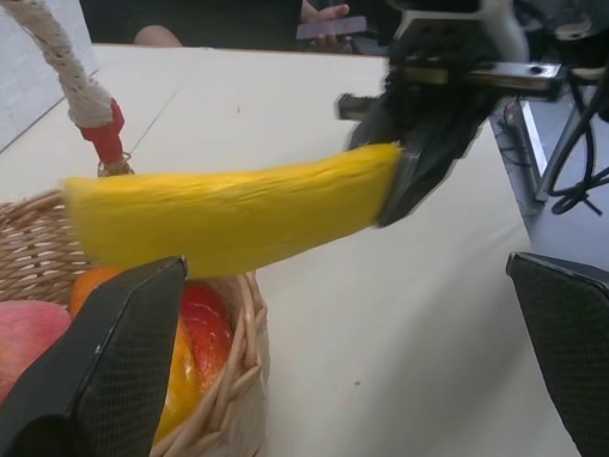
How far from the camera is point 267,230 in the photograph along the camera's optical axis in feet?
0.550

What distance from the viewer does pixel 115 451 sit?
6.4 centimetres

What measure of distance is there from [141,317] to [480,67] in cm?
19.9

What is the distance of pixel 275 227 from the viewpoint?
0.168m

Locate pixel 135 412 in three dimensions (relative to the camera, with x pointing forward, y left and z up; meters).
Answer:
(0.071, 0.026, -0.028)

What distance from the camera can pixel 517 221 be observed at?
0.425 meters

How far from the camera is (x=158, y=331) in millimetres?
83

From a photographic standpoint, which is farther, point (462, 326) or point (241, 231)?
point (462, 326)

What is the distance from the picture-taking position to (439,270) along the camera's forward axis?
377 mm

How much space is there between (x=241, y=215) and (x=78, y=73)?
0.406 feet

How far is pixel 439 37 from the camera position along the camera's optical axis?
22.1 cm

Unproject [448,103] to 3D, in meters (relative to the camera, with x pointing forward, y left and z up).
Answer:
(0.223, -0.067, 0.059)

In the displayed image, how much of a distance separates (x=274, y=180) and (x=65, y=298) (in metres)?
0.226

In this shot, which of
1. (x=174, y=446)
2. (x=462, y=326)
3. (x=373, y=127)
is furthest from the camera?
(x=462, y=326)

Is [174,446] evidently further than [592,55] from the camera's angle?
No

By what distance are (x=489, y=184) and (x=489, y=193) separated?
0.047ft

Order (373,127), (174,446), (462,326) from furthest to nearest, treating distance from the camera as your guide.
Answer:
1. (462,326)
2. (373,127)
3. (174,446)

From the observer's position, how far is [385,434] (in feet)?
0.894

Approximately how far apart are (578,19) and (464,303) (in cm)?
19.6

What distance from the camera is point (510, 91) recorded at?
0.694ft

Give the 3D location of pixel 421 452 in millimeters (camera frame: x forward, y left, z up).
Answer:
(265, -66, -127)

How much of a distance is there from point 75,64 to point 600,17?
278mm

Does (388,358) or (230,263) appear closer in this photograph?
(230,263)
